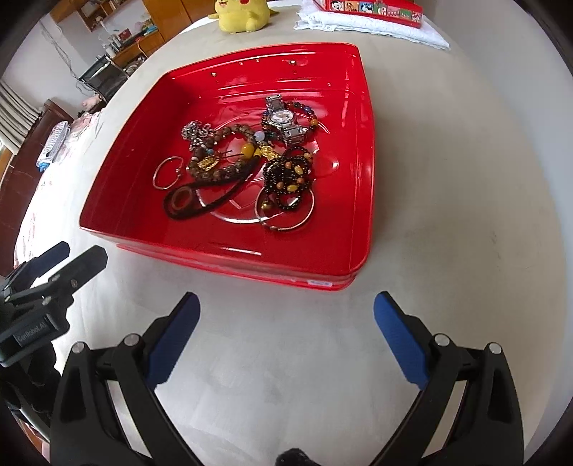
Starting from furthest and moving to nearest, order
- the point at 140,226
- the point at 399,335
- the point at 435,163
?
the point at 140,226
the point at 435,163
the point at 399,335

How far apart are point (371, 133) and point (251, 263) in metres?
0.10

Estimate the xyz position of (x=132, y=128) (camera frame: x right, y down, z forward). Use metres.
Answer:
(-0.182, -0.125, 0.187)

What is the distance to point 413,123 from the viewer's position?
0.19 m

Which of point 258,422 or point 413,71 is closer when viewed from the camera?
point 258,422

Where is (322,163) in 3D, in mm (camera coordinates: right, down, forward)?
(31, -64, 188)

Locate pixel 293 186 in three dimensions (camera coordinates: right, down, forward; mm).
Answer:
(5, -37, 166)

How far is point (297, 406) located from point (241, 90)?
342 millimetres

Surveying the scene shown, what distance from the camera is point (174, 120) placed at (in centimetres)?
24.6

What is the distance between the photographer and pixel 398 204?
0.17 metres

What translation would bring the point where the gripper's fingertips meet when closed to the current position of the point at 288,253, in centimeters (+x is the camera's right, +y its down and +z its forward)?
(0.0, -2.3, 3.9)

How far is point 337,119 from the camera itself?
8.01 inches

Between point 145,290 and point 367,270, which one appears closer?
point 367,270

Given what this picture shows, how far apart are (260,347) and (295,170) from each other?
0.457 ft

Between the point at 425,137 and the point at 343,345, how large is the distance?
8.48 inches

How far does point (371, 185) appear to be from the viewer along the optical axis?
0.10 meters

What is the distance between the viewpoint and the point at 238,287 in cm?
16.6

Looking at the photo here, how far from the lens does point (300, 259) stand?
16.6 centimetres

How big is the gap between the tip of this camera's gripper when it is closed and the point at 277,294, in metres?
0.03

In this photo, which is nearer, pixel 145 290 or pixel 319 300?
pixel 319 300

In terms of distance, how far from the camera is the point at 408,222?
0.16 meters

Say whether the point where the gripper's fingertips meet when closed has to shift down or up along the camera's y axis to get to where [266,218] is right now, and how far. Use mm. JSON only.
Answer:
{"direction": "up", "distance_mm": 50}

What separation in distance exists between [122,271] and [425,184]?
0.32 meters

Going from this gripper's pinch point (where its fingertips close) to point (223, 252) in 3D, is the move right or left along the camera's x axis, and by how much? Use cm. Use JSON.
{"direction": "left", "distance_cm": 5.5}

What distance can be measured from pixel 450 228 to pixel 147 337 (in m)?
0.22

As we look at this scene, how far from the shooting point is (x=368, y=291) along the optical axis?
0.490 feet

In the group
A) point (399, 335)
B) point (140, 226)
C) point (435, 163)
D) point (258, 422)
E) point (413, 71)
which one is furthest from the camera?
point (413, 71)
